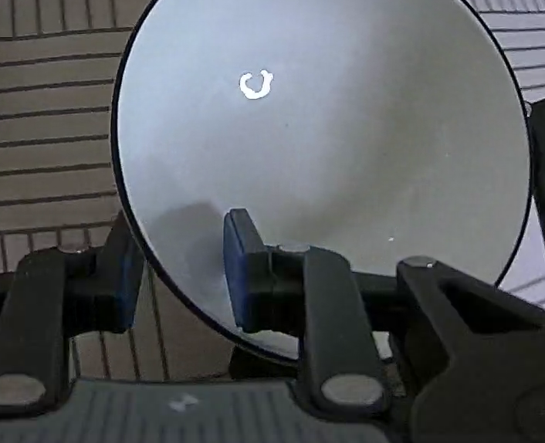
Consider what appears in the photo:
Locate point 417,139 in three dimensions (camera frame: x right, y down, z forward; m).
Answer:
(0.046, -0.024, 0.176)

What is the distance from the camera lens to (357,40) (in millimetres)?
167

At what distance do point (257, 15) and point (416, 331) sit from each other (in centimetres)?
10.4

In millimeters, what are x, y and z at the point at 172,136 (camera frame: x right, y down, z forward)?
(-26, -23, 149)

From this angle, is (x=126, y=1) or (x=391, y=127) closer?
(x=391, y=127)

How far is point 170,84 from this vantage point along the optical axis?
0.145 metres

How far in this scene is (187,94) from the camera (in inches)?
5.94

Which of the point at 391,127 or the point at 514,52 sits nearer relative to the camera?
the point at 391,127

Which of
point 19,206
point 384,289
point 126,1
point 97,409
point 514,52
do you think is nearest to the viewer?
point 97,409

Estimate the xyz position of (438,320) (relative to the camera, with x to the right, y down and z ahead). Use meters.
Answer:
(0.024, 0.015, 0.081)

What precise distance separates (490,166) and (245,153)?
7.3 cm

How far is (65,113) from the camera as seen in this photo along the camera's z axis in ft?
0.643

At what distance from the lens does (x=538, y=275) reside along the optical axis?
25.2 cm

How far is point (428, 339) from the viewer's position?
0.267 ft

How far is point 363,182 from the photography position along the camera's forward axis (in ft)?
0.589

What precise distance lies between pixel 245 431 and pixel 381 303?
4.1 centimetres

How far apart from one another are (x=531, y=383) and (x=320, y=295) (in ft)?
0.115

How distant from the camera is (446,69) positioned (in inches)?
6.52

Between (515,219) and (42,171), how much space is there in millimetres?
155

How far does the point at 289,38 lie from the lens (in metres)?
0.163

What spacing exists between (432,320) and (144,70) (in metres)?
0.094

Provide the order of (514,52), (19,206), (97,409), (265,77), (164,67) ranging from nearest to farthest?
1. (97,409)
2. (164,67)
3. (265,77)
4. (19,206)
5. (514,52)

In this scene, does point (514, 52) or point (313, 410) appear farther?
point (514, 52)
